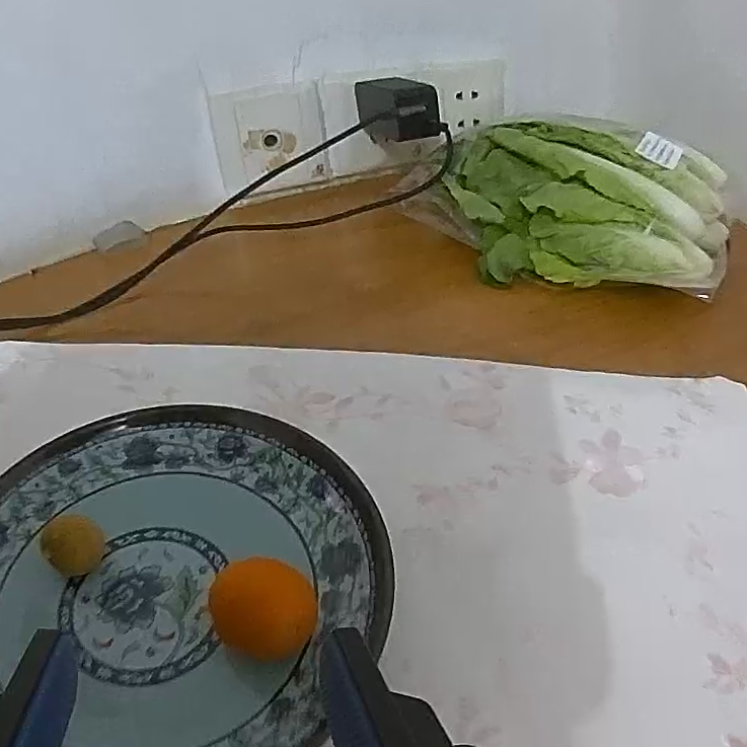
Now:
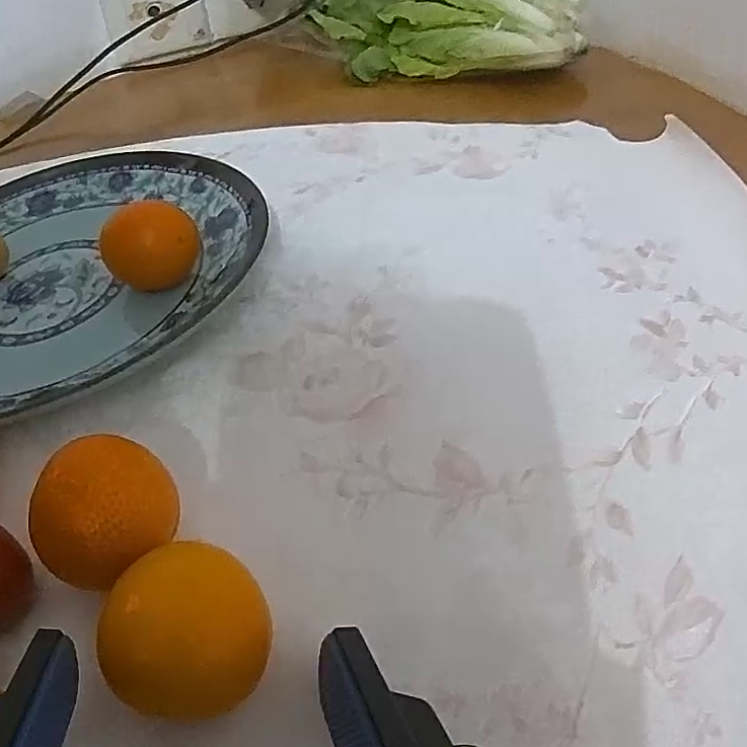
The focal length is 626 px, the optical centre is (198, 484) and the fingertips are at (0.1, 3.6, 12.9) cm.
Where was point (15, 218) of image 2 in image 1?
[111, 467]
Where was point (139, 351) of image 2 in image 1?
out of view
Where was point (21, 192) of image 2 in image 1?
[119, 432]
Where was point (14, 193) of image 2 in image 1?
[111, 432]
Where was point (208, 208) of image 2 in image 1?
[327, 528]
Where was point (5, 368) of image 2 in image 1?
[101, 718]
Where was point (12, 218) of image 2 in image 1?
[108, 467]
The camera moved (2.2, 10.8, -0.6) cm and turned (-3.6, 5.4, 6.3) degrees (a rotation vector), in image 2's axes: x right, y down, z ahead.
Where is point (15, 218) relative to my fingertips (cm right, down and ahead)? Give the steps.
Match in image 1: (111, 467)
Lens distortion: too large to triangulate
Depth ≈ 27.0 cm
Right of the camera ≈ -8.7 cm
Down from the camera ≈ -12.7 cm
From the fingertips = (right, down, depth) − fingertips = (-8.7, -12.7, 27.0) − (0.1, 3.6, 12.9) = (-8.8, -16.3, 14.1) cm
Between the fingers? no
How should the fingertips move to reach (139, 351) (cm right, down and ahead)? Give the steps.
Match in image 1: out of view, so can't triangulate
Depth ≈ 18.7 cm
Right of the camera = (x − centre x) × depth / focal length = (139 − 198) × 18.7 / 626 = -1.8 cm
Down from the camera = (y − centre y) × depth / focal length = (351 − 484) × 18.7 / 626 = -4.0 cm
From the fingertips = (right, down, depth) − fingertips = (-1.8, -4.0, 18.7) − (0.1, 3.6, 12.9) = (-1.9, -7.6, 5.8) cm
Between the fingers? no
